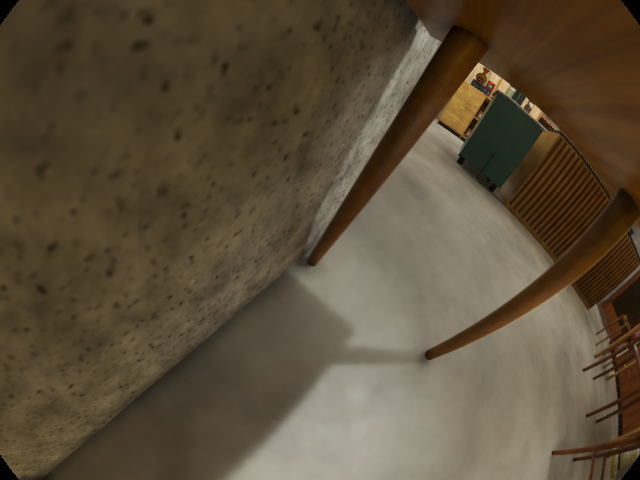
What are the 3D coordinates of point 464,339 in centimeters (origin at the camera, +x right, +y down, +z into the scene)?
(27.9, 19.2, 36.0)

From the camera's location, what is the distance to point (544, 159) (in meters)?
1.190

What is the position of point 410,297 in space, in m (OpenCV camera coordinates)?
(0.247, 0.157, 0.589)

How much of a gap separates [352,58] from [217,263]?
0.262 metres

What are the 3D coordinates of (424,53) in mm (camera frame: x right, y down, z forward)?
(188, -335, 292)

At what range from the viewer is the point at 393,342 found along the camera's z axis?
0.484 metres

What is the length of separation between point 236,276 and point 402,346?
1.338 ft

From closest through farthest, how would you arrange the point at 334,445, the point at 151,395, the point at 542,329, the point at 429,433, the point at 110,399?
1. the point at 110,399
2. the point at 151,395
3. the point at 334,445
4. the point at 429,433
5. the point at 542,329

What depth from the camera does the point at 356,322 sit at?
1.614 feet

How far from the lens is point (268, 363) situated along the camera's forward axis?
0.377 metres

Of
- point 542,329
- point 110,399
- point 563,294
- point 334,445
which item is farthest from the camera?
point 563,294

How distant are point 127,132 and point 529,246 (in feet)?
6.961

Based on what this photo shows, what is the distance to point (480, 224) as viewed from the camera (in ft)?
3.588

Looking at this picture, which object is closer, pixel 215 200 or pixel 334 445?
pixel 215 200

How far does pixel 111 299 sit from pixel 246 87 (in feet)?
0.610

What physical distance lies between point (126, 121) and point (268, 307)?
424mm

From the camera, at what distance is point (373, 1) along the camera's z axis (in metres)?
0.127

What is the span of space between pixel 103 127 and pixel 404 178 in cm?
115.7

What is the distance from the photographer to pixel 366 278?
0.583 meters

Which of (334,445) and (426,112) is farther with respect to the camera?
(334,445)

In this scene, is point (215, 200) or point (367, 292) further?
point (367, 292)

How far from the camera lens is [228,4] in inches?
2.63

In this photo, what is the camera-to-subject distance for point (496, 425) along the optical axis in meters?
0.372
